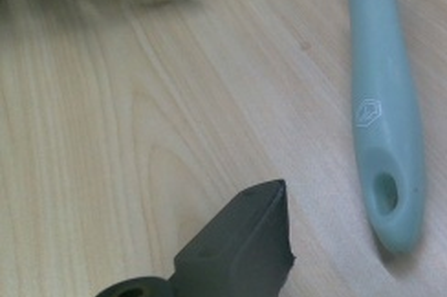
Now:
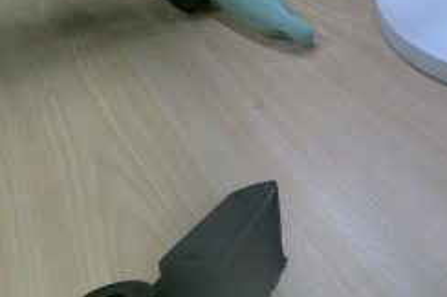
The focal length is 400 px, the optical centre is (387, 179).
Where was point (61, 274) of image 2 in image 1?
[90, 202]
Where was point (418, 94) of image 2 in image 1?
out of view
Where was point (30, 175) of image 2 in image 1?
[63, 99]
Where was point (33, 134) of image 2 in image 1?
[68, 59]
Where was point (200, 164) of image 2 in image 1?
[239, 102]
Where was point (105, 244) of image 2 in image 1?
[136, 176]
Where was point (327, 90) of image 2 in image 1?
hidden
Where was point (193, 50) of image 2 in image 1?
out of view
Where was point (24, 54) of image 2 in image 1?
out of view
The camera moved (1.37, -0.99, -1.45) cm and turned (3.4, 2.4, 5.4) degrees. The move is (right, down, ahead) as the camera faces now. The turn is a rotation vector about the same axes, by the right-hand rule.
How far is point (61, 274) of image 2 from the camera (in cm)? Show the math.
Match in image 1: (90, 202)
Lens distortion: small
With the camera's turn undone = (90, 202) rotated by (-3.4, -2.4, -5.4) degrees = (66, 257)
Disparity in y = 257 - 274 = -17 px
Pixels from centre = 257 - 179 = 78 px
Depth = (focal length * move down - pixels from centre * move ahead) / disparity = (400 * (-0.99) - 78 * (-1.45)) / (-17) = (-396 - (-113.1)) / (-17) = -282.9 / (-17) = 16.6 cm
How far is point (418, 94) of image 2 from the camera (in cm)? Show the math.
Match in image 1: out of view, so can't triangulate
Depth ≈ 20.2 cm
